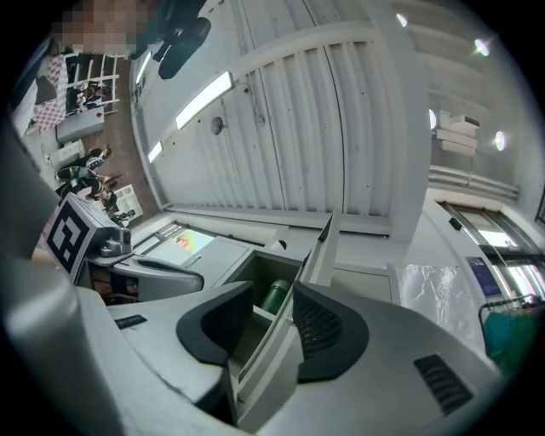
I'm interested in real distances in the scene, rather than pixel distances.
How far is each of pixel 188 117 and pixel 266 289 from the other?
206.6 cm

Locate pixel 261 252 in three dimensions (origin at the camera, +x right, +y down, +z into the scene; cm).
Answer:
(-4.7, 15.7, 56.4)

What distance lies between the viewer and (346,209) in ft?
4.242

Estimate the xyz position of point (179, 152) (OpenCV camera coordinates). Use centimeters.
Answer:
(-201.0, -140.0, 224.4)

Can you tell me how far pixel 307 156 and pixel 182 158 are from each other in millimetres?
2582

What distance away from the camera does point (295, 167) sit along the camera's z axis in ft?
4.446

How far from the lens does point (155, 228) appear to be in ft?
9.369

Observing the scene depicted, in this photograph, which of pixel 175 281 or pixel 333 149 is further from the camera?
pixel 333 149

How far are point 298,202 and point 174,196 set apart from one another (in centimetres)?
368.3

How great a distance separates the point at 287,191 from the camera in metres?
1.545

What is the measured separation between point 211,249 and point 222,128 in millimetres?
1231

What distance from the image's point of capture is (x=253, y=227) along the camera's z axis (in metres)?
1.693

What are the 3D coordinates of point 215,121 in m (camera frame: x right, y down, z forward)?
(-0.596, -1.002, 1.086)

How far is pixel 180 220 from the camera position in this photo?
10.276ft

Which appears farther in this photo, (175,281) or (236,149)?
(236,149)

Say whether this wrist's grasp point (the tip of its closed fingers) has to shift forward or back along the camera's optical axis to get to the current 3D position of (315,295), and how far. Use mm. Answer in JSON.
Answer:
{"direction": "back", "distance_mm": 31}

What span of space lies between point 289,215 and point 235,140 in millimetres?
1216

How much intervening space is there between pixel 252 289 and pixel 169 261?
2.570 metres

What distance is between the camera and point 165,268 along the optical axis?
12.6 cm

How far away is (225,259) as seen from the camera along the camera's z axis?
1.825 ft

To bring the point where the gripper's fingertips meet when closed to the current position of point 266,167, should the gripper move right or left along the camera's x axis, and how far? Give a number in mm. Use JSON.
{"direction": "left", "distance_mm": 60}

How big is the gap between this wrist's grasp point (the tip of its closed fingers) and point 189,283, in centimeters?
9.0

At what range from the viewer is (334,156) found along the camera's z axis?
1118 mm

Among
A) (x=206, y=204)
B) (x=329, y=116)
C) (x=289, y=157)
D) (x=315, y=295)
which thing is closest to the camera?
(x=315, y=295)

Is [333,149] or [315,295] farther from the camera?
[333,149]

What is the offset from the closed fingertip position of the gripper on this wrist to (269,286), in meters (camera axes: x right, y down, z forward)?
(-0.008, 0.300, 0.504)

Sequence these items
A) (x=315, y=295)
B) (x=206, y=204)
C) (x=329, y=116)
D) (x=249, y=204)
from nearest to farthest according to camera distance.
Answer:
(x=315, y=295) < (x=329, y=116) < (x=249, y=204) < (x=206, y=204)
